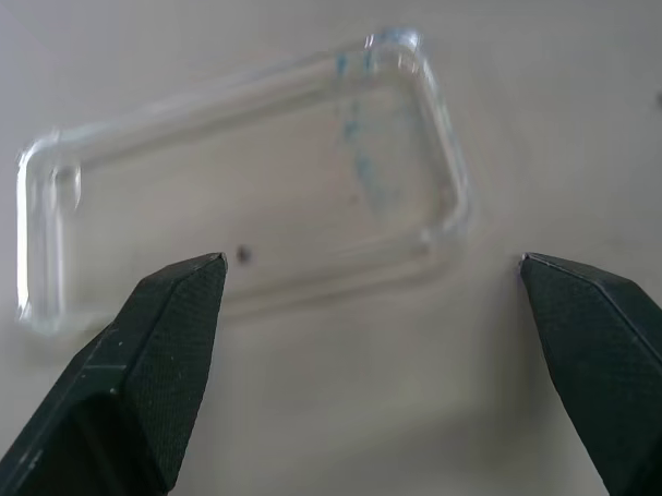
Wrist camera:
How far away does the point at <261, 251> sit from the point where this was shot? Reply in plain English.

Its depth is about 11.0 centimeters.

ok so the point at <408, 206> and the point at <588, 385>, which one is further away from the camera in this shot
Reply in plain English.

My answer is the point at <408, 206>.

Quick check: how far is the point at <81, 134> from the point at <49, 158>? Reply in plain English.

Around 1.2 centimeters.

